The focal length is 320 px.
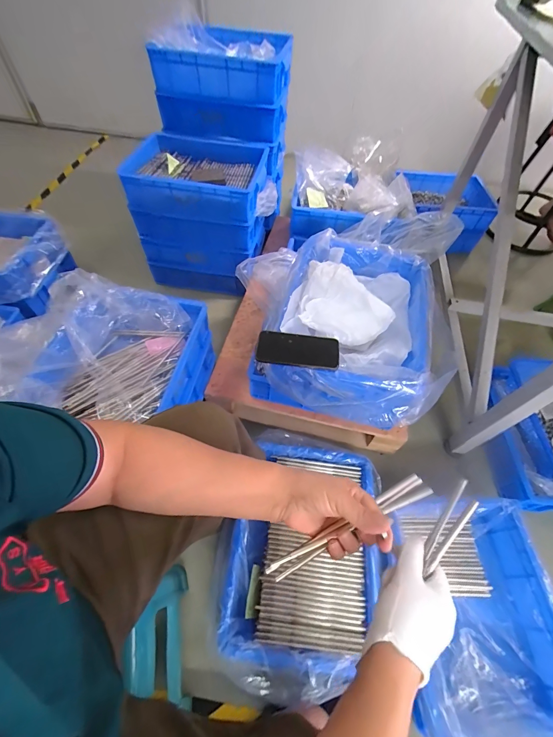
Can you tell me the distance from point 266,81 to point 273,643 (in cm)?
137.2

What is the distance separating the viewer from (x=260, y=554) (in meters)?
0.73

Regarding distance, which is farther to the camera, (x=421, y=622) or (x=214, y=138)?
(x=214, y=138)

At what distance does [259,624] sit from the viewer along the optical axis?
62.1cm

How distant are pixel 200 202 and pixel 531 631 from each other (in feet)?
4.42

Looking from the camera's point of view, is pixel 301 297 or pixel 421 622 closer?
pixel 421 622

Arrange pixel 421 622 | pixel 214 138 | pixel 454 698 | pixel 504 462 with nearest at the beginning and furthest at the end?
pixel 421 622 → pixel 454 698 → pixel 504 462 → pixel 214 138

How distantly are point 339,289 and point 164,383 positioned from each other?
1.472ft

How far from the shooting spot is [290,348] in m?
0.63

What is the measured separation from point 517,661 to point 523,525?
0.27m

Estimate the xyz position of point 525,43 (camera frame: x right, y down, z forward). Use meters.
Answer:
(0.658, -0.859, 0.833)

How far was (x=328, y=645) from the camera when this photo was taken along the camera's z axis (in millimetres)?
600

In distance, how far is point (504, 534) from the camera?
2.453ft

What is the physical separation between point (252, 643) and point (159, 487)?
0.46 meters

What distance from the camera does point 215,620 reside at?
617 mm

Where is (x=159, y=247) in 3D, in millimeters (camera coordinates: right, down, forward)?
(-416, -432, 1125)

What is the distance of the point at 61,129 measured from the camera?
2.10 m

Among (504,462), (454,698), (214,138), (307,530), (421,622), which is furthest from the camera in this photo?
(214,138)

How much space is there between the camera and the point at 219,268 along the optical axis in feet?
3.70

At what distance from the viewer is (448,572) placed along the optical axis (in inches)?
29.37

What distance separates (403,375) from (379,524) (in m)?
0.34

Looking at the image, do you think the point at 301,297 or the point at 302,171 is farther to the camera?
the point at 302,171

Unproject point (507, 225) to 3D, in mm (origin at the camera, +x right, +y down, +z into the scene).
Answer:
(612, -379, 834)
